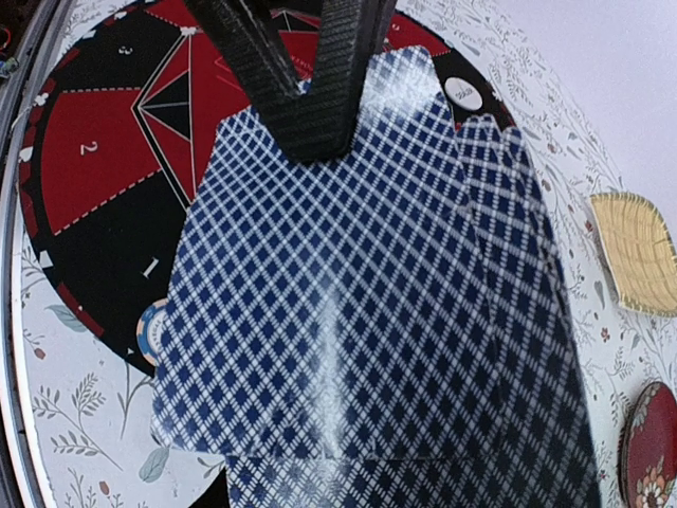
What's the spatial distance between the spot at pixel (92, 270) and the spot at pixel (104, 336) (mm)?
42 millimetres
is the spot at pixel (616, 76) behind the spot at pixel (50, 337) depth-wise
Yes
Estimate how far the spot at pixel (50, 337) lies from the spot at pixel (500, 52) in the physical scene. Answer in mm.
608 millimetres
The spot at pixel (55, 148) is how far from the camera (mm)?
203 millimetres
